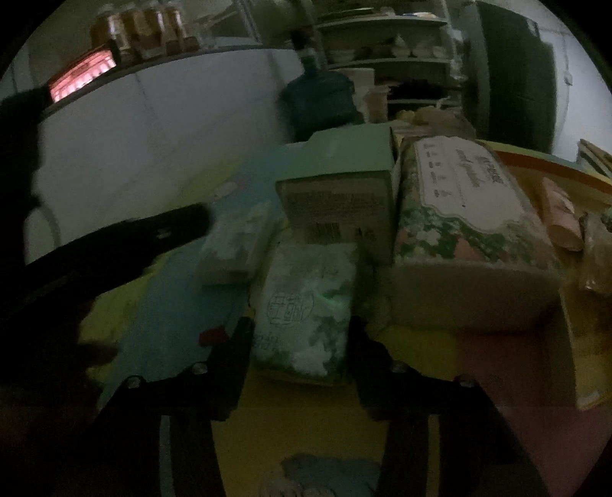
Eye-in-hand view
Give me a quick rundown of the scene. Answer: A dark two-fingered gripper is around a small floral-patterned pack on a multicoloured surface. Behind it are a box with a plain green top, a larger floral package and another small pack, with a tray of items at the right. The room is dim, with a white wall, loaded shelves and a large blue jug in the background.
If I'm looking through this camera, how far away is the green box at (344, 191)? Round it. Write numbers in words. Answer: twelve centimetres
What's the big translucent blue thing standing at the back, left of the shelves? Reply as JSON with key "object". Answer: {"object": "large water jug"}
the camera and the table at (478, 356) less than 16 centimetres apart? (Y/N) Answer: Y
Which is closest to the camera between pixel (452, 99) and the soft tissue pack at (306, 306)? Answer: the soft tissue pack at (306, 306)
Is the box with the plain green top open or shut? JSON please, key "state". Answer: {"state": "shut"}
